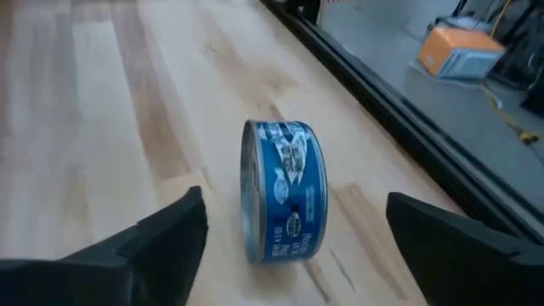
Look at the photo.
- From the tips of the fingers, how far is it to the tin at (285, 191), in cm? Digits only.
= 2.2
